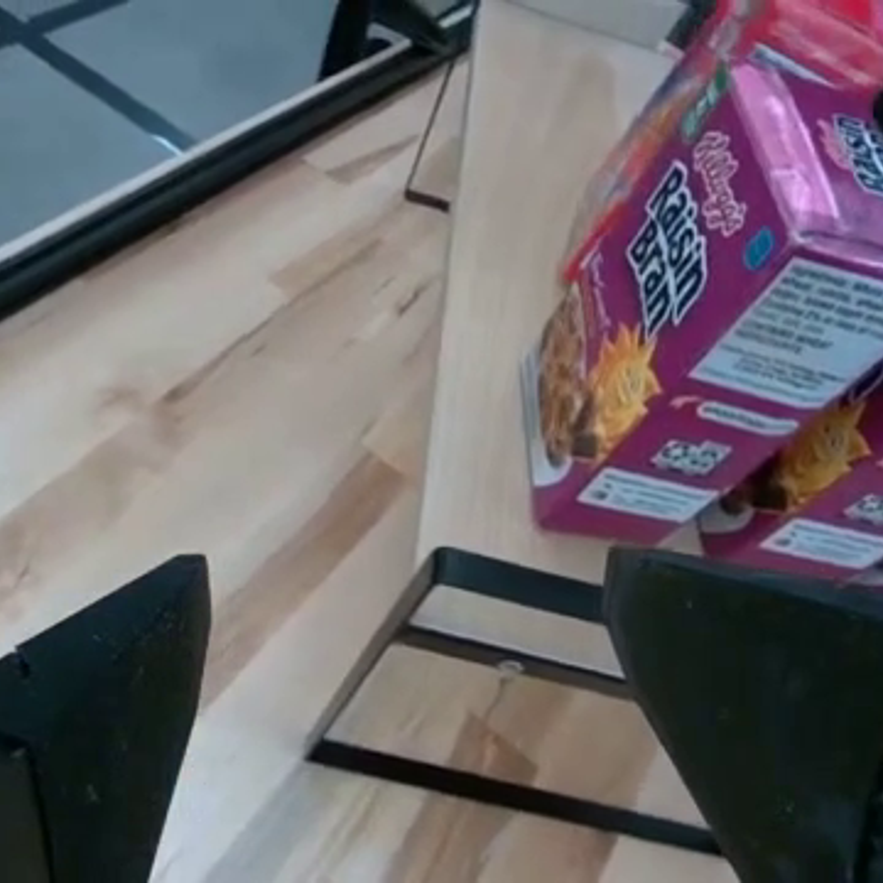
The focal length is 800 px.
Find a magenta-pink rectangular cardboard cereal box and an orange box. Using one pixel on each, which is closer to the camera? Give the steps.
Magenta-pink rectangular cardboard cereal box: at (768, 271), depth ≈ 16.6 cm
Orange box: at (827, 40), depth ≈ 21.6 cm
Compare the depths: 16.6 < 21.6
Answer: magenta-pink rectangular cardboard cereal box
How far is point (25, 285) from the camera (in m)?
0.429
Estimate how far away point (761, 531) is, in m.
0.240
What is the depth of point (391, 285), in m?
0.521
